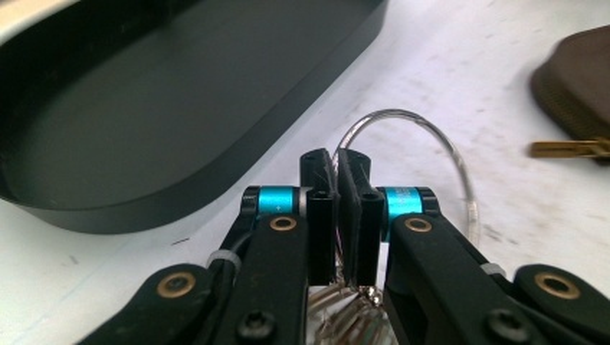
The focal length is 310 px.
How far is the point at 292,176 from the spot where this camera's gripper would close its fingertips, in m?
0.059

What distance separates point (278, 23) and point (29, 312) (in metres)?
0.225

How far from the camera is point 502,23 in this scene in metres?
0.248

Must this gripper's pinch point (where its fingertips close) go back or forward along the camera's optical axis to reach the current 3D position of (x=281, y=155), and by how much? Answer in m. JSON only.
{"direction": "forward", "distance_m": 0.063}

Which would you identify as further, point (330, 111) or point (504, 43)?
point (504, 43)

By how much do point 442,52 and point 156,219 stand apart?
0.717 ft

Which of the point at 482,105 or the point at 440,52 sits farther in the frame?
the point at 440,52

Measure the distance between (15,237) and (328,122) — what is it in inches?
6.70

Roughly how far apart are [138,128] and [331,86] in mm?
121

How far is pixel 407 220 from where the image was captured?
0.075m

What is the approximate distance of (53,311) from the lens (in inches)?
5.22

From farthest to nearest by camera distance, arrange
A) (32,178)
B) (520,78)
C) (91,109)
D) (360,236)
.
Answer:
(520,78), (91,109), (32,178), (360,236)

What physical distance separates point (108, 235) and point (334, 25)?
0.205m

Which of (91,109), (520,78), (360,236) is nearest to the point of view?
(360,236)

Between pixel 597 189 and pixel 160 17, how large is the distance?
0.304 metres

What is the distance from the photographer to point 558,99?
184 millimetres

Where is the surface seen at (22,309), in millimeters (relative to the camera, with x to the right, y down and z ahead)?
(-121, 59, 133)

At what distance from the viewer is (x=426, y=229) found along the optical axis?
0.072 m

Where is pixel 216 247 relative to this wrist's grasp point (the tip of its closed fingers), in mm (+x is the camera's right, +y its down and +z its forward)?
(-52, 28, 35)

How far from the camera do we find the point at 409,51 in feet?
0.745

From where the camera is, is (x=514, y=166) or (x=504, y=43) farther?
(x=504, y=43)

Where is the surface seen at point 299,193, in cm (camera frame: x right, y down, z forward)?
(-0.2, 0.6, 9.0)

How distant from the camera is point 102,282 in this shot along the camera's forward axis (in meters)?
0.139

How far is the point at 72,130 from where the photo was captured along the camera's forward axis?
180 mm

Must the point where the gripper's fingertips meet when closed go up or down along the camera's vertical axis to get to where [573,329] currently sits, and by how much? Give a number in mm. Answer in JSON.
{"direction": "down", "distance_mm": 18}

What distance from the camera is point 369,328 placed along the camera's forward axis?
0.379ft

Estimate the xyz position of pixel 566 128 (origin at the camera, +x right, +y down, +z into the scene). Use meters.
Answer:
(0.158, -0.027, 0.188)
